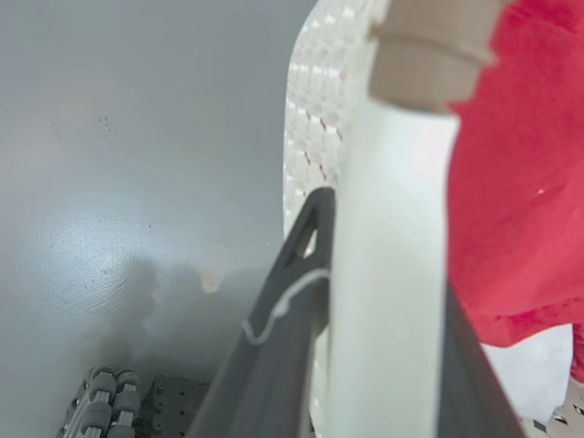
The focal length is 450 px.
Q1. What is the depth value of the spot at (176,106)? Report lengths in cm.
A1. 34.2 cm

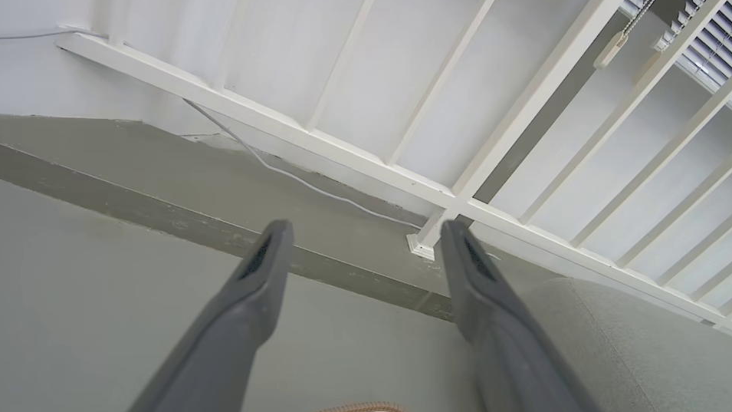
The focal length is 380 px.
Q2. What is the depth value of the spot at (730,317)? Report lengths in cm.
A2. 121.7 cm

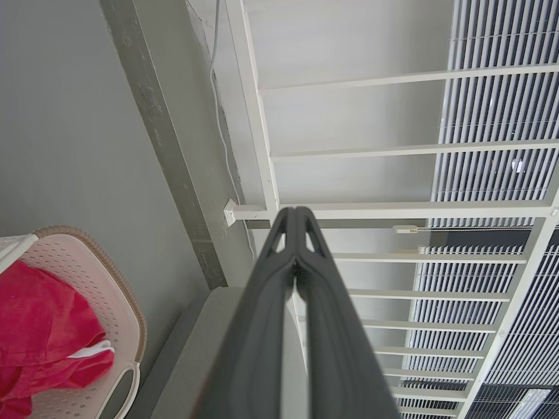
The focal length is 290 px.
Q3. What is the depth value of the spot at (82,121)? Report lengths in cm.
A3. 53.3 cm

